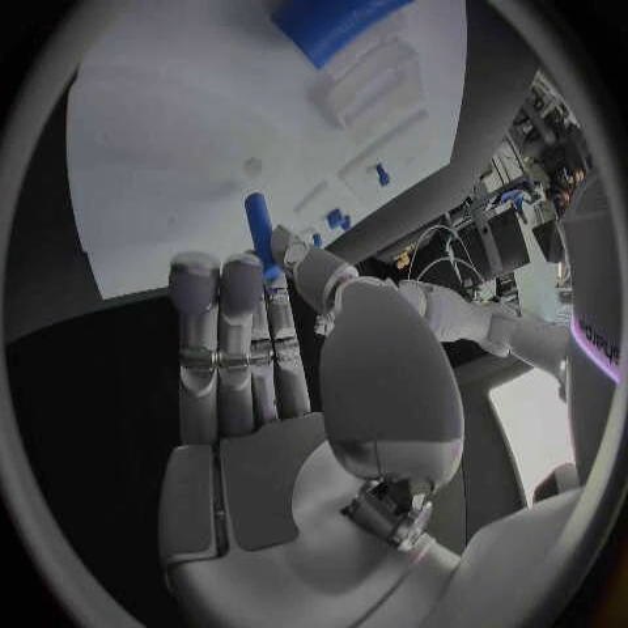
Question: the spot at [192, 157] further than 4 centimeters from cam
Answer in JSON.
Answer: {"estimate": true}

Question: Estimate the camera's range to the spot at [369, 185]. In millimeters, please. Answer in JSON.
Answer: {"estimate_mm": 209}

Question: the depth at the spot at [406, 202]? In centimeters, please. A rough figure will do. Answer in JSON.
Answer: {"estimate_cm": 31}

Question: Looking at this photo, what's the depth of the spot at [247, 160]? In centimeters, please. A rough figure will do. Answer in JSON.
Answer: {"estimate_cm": 11}

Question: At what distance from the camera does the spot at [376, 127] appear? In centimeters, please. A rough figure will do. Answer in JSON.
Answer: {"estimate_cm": 12}

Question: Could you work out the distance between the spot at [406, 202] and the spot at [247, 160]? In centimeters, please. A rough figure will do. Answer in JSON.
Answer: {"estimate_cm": 34}

